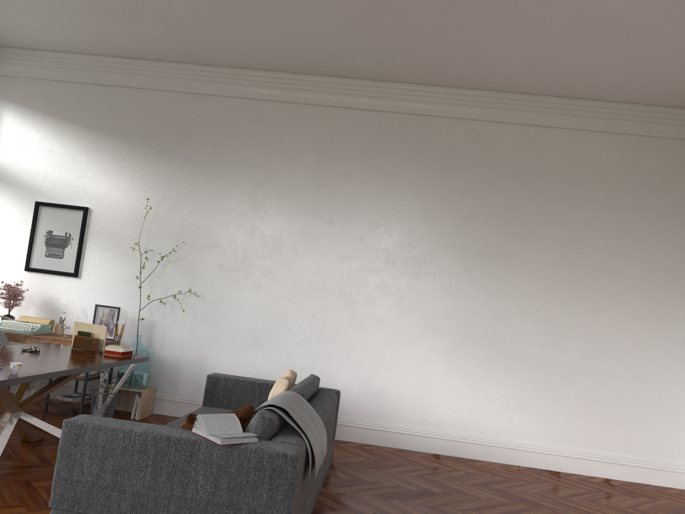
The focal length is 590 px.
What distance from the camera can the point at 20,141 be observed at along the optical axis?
22.9 ft

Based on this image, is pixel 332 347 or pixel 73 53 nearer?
pixel 332 347

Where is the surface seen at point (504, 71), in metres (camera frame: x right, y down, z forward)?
(1.65, -2.02, 6.04)

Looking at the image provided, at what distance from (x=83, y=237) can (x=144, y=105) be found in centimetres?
168

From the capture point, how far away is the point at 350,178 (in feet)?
21.7

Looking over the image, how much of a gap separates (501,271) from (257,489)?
422 centimetres

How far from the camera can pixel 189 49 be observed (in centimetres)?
646

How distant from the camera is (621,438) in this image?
6.18m

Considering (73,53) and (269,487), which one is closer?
(269,487)

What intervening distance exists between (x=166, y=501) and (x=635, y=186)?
5668mm

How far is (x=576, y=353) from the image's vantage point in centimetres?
629

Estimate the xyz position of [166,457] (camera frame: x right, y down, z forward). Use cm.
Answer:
(-89, 94, 299)

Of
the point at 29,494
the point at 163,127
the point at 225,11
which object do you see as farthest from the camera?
the point at 163,127

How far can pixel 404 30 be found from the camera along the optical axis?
214 inches

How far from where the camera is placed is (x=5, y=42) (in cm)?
692

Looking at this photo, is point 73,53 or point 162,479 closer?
point 162,479

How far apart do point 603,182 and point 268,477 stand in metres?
5.10

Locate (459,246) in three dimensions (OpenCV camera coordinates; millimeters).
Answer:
(1274, -254, 6473)

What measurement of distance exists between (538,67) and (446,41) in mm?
1022

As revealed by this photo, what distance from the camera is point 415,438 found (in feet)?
20.8

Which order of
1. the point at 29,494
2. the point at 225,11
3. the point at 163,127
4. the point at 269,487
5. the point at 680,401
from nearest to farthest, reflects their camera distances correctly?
1. the point at 269,487
2. the point at 29,494
3. the point at 225,11
4. the point at 680,401
5. the point at 163,127

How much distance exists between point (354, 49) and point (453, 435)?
13.5ft

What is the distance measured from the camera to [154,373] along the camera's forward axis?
21.7 feet
